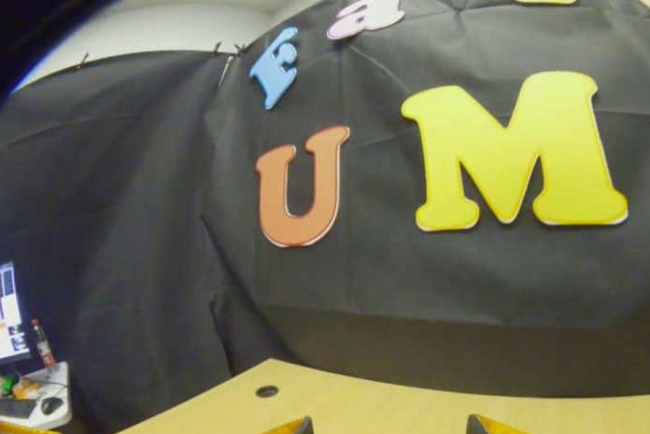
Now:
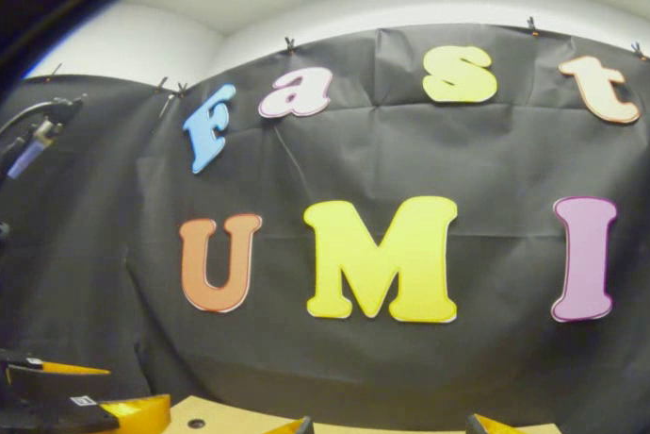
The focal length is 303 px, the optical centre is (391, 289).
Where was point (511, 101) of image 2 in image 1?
[597, 6]
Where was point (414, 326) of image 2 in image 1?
[569, 233]
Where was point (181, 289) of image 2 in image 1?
[259, 227]
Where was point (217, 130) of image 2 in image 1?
[285, 65]
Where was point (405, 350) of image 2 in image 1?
[559, 270]
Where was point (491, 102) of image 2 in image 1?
[578, 5]
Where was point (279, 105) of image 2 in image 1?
[349, 26]
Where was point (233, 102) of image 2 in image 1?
[297, 40]
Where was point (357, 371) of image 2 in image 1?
[495, 306]
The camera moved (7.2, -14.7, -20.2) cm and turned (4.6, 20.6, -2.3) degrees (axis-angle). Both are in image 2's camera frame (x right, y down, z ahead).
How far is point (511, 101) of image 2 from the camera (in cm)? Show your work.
In image 1: (597, 6)
Lens distortion: too large to triangulate
Depth by eye: about 59.1 cm
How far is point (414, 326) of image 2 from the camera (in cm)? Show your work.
In image 1: (569, 233)
Lens distortion: too large to triangulate
Depth by eye: about 67.6 cm
